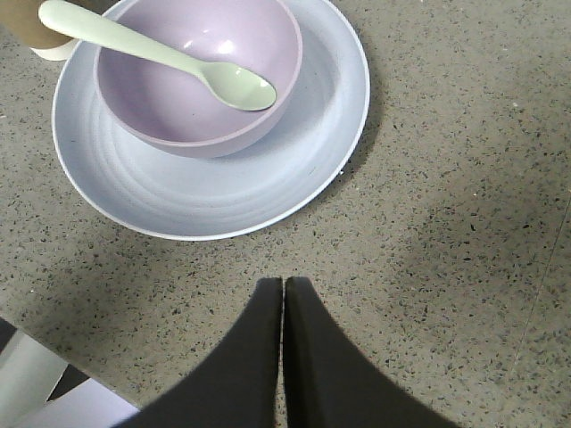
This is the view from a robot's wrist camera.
From where this photo was taken, how far away is the surface at 358,399? (Unit: mm) No need to be exact. Don't use digits.
Sixty-five millimetres
depth from camera for the surface at 225,327
(Unit: mm) No need to be exact. Don't use digits.
Two hundred sixty-five millimetres
Determine whether the surface at 174,195 or the surface at 251,345 is closer to the camera.
The surface at 251,345
Give an estimate of the distance between the surface at 412,27 and the surface at 251,345. (Unit: mm) No need to be exact. Don't use digits.
Three hundred twenty-eight millimetres
Give me the range from the camera to the surface at 526,85. (Unit: mm) No need to be exact. Don't use digits.
Three hundred nineteen millimetres
